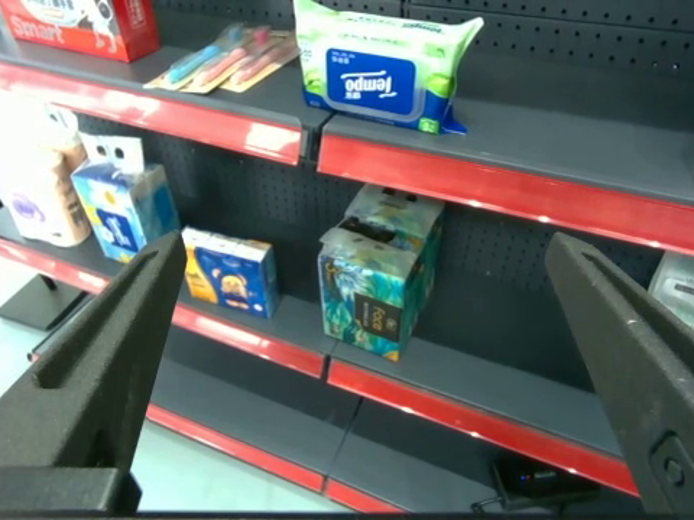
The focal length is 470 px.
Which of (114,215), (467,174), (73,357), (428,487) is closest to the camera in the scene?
(73,357)

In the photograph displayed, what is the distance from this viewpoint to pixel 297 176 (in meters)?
0.859

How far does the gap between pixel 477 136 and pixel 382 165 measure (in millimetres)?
99

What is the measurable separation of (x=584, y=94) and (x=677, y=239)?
0.720ft

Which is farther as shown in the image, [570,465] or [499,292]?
[499,292]

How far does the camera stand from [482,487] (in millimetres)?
908

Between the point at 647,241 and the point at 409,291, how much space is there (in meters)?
0.303

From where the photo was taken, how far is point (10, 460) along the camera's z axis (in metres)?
0.064

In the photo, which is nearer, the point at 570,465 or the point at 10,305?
the point at 570,465

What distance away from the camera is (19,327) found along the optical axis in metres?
1.190

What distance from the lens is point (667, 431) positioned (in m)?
0.083

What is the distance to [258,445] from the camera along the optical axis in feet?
3.048

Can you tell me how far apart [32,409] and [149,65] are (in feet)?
2.005

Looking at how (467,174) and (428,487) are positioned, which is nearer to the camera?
(467,174)

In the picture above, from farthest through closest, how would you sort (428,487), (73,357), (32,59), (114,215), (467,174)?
1. (428,487)
2. (114,215)
3. (32,59)
4. (467,174)
5. (73,357)

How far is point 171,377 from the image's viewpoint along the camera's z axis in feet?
3.336

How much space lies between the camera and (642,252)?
72.0 centimetres

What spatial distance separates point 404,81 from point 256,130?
16.1cm

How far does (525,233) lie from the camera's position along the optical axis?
77.5cm

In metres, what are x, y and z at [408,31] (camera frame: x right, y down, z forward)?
(0.054, -0.206, 0.428)

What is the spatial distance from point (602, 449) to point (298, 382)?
60.4 cm

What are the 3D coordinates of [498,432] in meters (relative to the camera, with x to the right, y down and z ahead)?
(0.209, 0.244, 0.662)

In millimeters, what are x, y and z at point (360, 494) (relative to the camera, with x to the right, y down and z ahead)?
(23, 452, 891)
